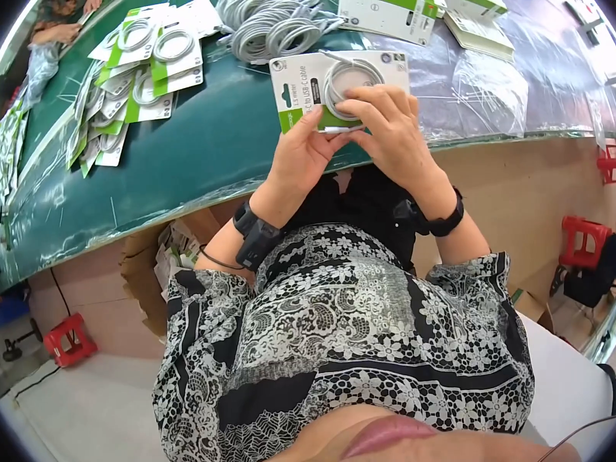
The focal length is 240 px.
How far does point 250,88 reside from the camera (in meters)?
0.348

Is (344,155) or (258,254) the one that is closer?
(258,254)

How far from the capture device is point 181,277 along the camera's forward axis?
11.98 inches

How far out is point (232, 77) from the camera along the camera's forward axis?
347 mm

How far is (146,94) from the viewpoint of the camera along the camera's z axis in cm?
32.8

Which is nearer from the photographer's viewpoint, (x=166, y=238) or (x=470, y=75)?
(x=470, y=75)

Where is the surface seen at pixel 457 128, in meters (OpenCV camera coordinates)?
(0.270, -0.184, 0.335)

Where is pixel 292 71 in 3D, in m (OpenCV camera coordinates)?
(-0.019, -0.189, 0.233)

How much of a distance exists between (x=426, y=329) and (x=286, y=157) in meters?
0.241

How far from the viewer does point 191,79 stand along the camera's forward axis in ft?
1.090

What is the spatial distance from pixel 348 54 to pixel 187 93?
0.308 m

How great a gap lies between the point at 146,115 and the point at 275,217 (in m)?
0.340

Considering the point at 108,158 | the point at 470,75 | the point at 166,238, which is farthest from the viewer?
the point at 166,238

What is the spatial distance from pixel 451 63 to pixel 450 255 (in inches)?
14.92

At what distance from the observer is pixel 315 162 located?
0.298 metres

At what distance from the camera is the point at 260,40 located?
0.315m

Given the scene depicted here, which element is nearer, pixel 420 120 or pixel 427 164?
pixel 427 164

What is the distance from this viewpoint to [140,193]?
0.372m

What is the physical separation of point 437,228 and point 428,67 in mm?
305

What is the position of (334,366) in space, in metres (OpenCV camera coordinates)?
(0.022, 0.114, 0.174)

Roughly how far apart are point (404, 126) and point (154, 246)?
115.9cm

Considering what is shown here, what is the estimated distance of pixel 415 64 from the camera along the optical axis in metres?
0.323

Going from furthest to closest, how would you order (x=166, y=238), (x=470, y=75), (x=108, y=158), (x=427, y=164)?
(x=166, y=238) > (x=108, y=158) > (x=470, y=75) > (x=427, y=164)
